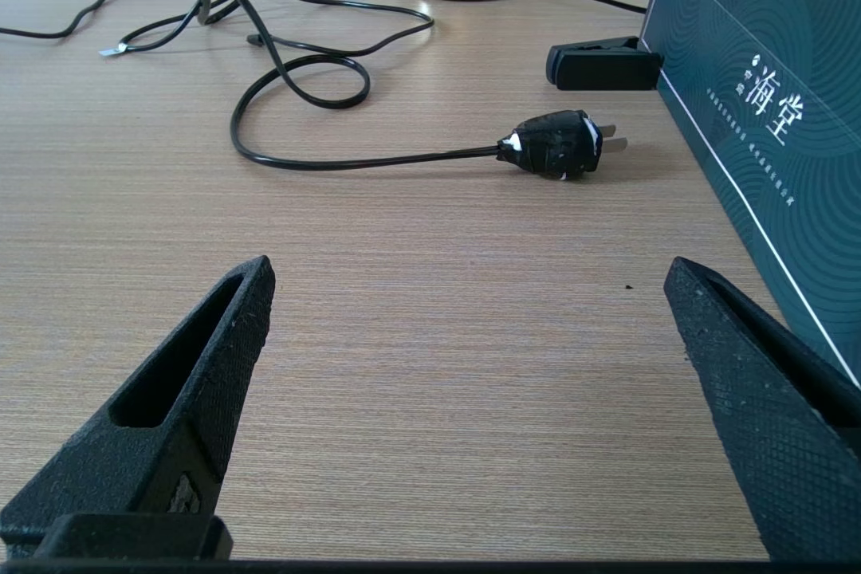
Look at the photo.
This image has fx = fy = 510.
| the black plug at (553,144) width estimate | 1.1 inches |
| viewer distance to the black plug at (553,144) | 8.8 inches |
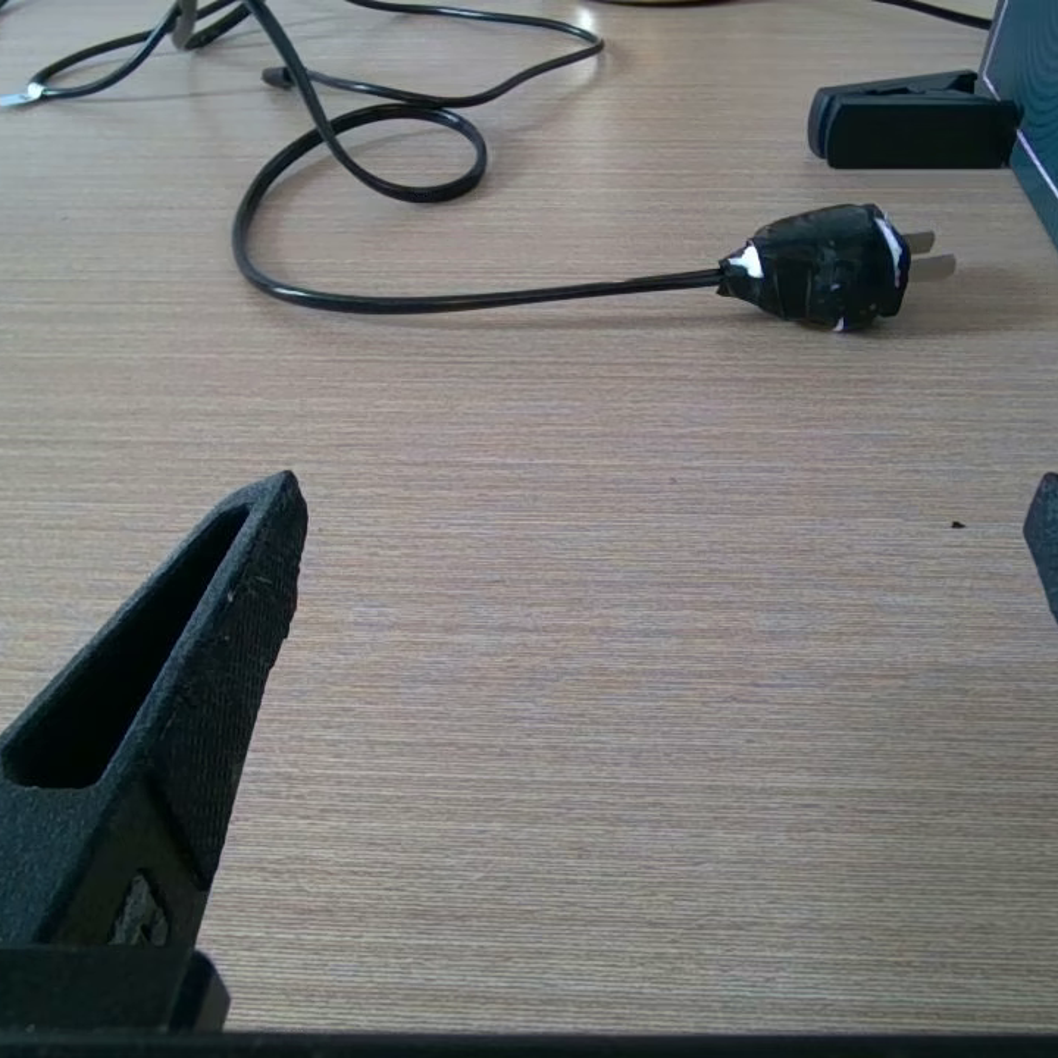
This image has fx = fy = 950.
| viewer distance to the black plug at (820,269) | 8.9 inches |
